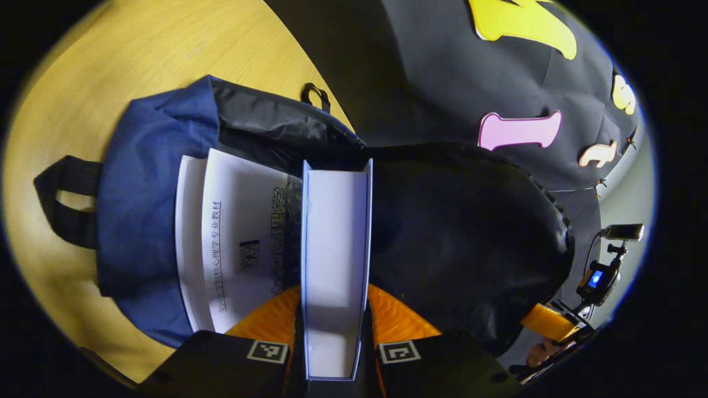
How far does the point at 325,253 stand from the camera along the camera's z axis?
0.110m

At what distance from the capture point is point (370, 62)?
34.6cm

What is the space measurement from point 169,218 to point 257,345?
0.124 meters

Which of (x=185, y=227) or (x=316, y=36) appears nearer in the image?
(x=185, y=227)

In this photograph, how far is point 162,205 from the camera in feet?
0.367

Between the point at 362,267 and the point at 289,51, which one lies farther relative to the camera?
the point at 289,51

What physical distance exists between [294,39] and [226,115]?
259 millimetres

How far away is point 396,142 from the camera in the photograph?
636mm

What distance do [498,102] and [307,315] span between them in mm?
554

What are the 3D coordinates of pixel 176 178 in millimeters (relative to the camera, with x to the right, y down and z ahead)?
(-130, -17, 121)

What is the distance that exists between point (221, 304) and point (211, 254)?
1.67 inches

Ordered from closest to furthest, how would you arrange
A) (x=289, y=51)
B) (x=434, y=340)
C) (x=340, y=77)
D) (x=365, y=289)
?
(x=434, y=340) < (x=365, y=289) < (x=289, y=51) < (x=340, y=77)

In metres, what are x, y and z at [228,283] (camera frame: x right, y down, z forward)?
(-0.084, 0.066, 0.119)

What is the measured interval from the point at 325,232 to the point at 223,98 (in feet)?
0.502

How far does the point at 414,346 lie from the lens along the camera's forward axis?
0.064 meters

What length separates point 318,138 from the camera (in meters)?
0.214

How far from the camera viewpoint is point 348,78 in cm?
40.2

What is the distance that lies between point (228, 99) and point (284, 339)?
0.647 ft

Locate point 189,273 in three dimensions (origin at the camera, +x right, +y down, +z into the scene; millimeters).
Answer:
(-114, 61, 112)

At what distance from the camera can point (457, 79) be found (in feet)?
1.137

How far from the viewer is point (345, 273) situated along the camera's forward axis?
11.0 centimetres

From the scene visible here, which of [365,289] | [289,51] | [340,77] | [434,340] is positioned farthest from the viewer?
[340,77]

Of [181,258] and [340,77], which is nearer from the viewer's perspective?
[181,258]
